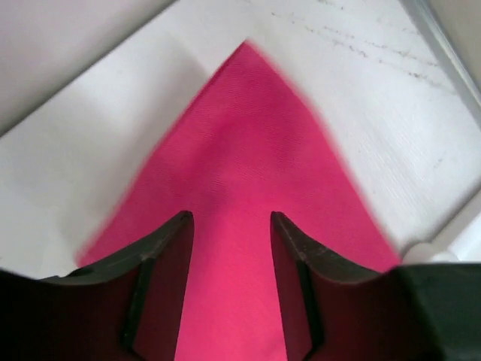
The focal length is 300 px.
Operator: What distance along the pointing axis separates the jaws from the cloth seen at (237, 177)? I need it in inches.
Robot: 3.3
